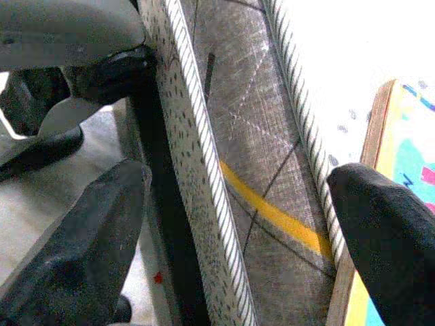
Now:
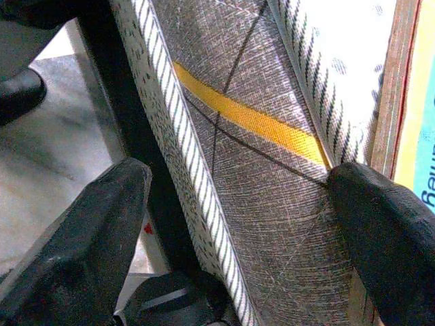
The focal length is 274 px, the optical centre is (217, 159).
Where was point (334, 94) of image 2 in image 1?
hidden
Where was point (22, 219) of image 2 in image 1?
hidden
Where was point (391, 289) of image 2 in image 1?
on the gripper
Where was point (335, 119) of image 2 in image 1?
hidden
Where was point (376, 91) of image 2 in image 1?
hidden
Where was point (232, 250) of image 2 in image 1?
[255, 322]
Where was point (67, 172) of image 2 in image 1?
hidden
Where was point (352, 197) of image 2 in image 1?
on the gripper
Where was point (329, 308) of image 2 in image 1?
out of view
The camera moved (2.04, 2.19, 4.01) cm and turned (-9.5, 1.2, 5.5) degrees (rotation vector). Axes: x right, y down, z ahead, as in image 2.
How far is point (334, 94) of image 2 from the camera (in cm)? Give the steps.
In image 1: hidden, so can't triangulate
Depth by eye ≈ 10.1 cm
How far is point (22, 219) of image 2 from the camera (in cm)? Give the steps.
In image 1: hidden, so can't triangulate
Depth by eye ≈ 48.5 cm
